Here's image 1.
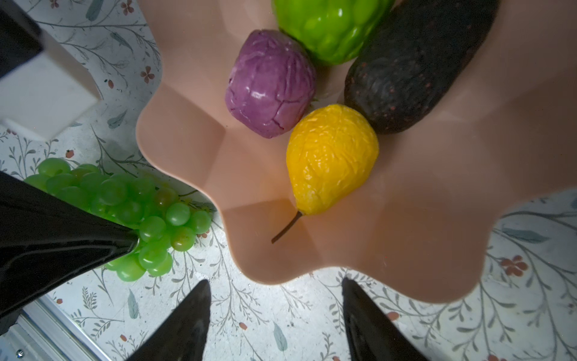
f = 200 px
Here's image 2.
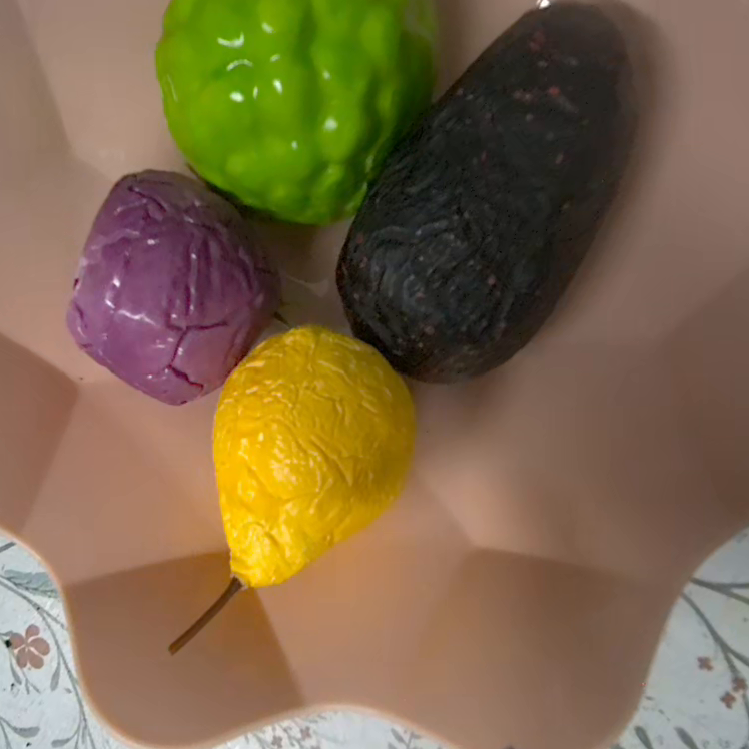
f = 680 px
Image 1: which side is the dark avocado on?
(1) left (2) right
(2)
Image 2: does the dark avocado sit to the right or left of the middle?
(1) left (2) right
(2)
